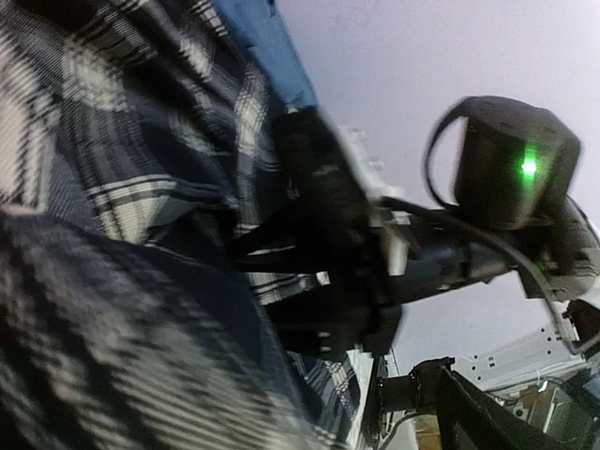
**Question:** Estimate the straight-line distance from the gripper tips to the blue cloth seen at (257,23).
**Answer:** Around 42.7 cm.

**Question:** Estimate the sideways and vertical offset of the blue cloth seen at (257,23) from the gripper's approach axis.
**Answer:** 6.7 cm left, then 19.0 cm up.

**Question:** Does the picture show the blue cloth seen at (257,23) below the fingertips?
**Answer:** No.

